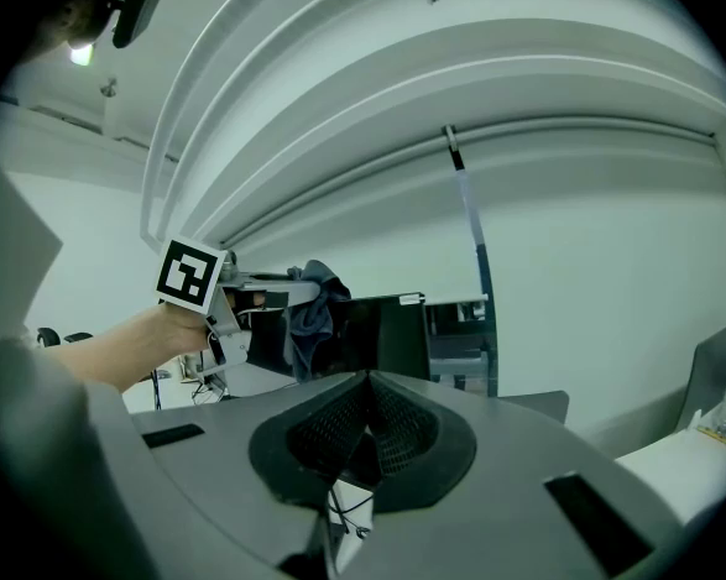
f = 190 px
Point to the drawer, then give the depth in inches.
No drawer in view, so I can't say.
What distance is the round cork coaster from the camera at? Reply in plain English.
This image doesn't seem to have a round cork coaster in it.
